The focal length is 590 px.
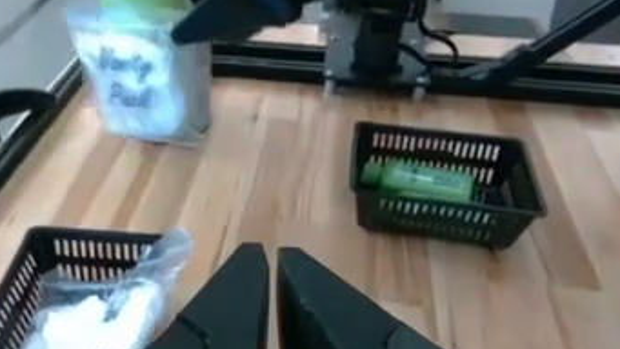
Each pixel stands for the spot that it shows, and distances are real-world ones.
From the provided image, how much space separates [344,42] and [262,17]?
1.221ft

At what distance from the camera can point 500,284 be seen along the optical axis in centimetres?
50.9

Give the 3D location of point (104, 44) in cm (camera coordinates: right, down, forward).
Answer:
(-20.9, -13.2, 57.5)

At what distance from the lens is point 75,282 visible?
0.432m

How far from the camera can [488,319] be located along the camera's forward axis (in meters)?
0.477

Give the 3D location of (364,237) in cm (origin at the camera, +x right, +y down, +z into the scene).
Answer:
(4.6, 5.6, 54.0)

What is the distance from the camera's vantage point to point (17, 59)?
2.705 metres

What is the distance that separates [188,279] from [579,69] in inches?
22.64

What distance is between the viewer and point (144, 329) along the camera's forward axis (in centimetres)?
34.4

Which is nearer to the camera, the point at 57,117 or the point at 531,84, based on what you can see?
the point at 57,117

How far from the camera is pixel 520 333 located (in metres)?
0.469

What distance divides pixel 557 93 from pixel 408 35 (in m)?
0.192

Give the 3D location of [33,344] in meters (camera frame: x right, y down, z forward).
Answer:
(-0.192, 0.119, 0.384)

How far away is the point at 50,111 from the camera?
0.644 m

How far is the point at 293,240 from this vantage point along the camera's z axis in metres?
0.529

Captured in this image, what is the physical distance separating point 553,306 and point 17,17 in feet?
10.982

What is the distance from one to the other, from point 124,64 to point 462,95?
1.365 ft

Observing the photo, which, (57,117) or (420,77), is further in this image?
(420,77)

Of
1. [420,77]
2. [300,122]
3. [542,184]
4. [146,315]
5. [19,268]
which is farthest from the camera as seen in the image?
[420,77]

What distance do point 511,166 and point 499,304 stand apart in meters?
0.151

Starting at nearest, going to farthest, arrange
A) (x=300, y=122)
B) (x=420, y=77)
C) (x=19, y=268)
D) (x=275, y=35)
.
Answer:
(x=19, y=268) → (x=300, y=122) → (x=420, y=77) → (x=275, y=35)

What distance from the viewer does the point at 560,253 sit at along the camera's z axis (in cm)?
54.5

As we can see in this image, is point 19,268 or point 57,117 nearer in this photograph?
point 19,268
